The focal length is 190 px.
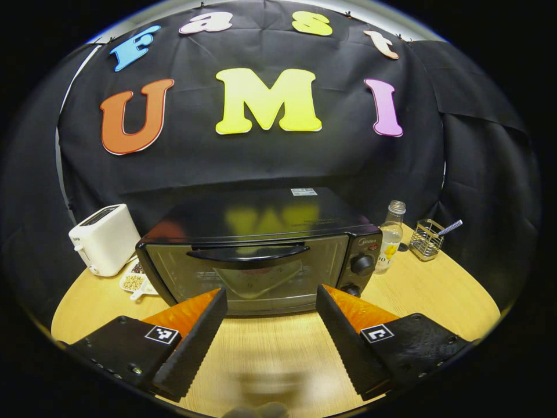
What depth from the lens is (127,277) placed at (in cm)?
30.0

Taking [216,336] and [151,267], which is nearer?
[151,267]

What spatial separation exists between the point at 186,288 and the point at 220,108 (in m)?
0.527

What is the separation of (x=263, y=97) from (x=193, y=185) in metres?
0.370

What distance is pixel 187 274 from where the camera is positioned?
0.207 metres

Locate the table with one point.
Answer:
[426, 296]

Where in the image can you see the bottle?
(390, 238)

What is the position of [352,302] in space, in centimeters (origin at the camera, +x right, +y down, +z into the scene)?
(5.3, 7.4, 10.8)

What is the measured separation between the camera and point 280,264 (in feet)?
0.614

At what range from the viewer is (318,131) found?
52.7cm

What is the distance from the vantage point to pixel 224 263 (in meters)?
0.176

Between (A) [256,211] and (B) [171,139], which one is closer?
(A) [256,211]

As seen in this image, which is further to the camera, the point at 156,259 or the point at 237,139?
the point at 237,139

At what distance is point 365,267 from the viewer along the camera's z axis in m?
0.209

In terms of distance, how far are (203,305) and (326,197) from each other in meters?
0.273

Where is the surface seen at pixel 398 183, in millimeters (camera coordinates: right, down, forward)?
(491, -122, 635)

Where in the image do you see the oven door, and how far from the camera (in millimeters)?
(183, 273), 205 millimeters

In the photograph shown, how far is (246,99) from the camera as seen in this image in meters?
0.463

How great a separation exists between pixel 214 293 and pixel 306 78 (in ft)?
2.214

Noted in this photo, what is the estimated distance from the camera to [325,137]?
1.755 ft

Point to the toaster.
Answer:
[104, 238]

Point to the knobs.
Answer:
(362,263)
